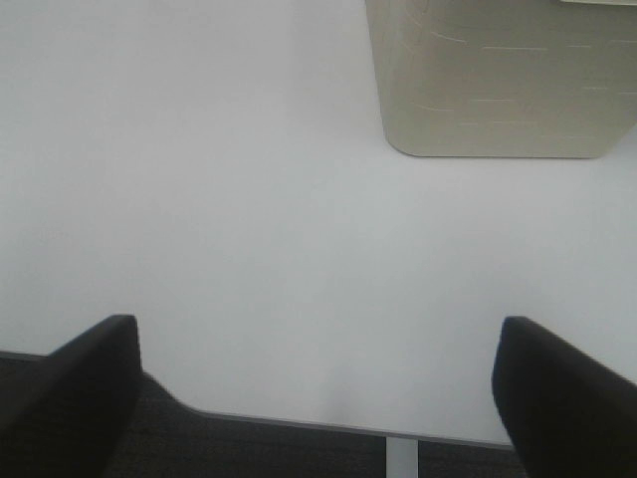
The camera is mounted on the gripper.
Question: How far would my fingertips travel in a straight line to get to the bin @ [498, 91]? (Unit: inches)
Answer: About 11.3 inches.

